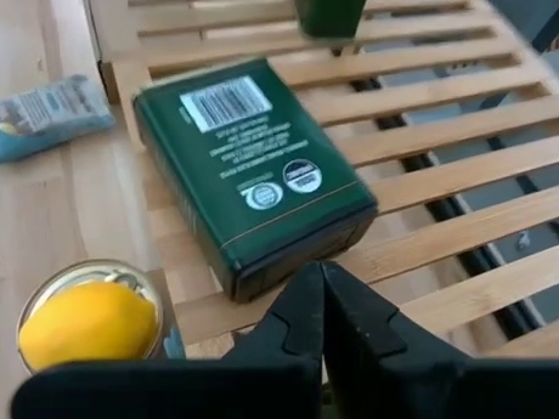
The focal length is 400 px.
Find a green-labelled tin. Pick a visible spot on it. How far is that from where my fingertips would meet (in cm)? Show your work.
Where the fingertips would meet: at (320, 287), depth ≈ 10.9 cm
Green-labelled tin: at (340, 20), depth ≈ 21.6 cm
Ahead = object depth - fingertip depth = 21.6 - 10.9 = 10.7 cm
Right of the fingertips ≈ 2.2 cm
Down from the fingertips ≈ -12.8 cm
Straight-line distance = √(ahead² + right² + down²) = √(10.7² + 2.2² + (-12.8)²) = 16.8 cm
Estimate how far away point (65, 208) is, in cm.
33.5
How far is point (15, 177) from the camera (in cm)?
34.2
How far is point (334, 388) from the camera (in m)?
0.087
